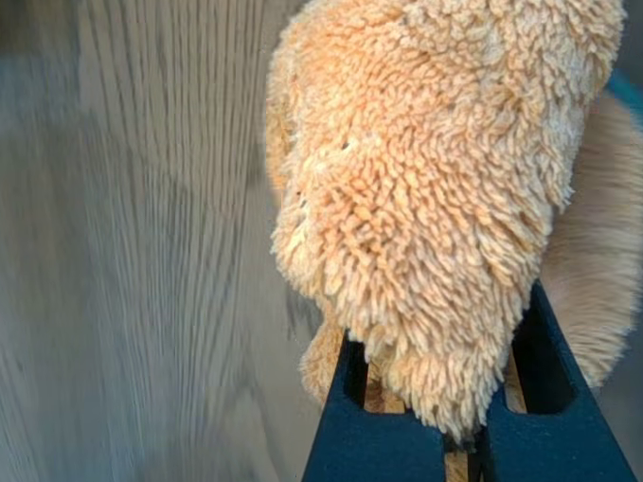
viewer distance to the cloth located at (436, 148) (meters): 0.085
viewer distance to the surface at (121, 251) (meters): 0.369
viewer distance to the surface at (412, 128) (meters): 0.087
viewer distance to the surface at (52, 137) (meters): 0.373
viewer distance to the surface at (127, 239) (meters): 0.357
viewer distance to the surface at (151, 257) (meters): 0.346
